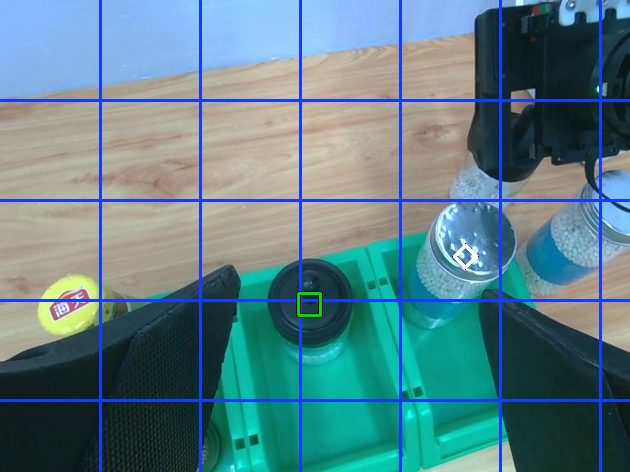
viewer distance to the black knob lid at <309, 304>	296 millimeters.
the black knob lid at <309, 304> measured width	60 millimeters.
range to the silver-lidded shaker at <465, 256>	279 millimeters.
